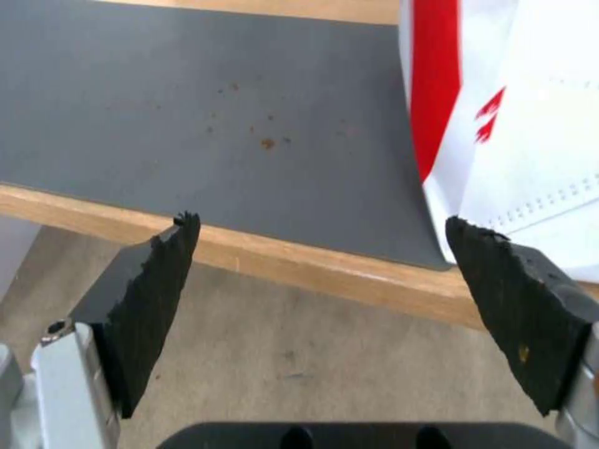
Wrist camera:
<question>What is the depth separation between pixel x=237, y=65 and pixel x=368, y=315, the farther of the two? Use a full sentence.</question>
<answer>The additional distance from the camera to pixel x=368, y=315, beyond pixel x=237, y=65, is 0.62 meters.</answer>
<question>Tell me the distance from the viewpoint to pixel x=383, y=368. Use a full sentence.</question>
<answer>The camera depth at pixel x=383, y=368 is 0.95 meters.</answer>
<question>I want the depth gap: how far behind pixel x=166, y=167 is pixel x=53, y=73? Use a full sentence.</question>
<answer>How much farther pixel x=53, y=73 is than pixel x=166, y=167 from the camera: 0.11 meters.</answer>
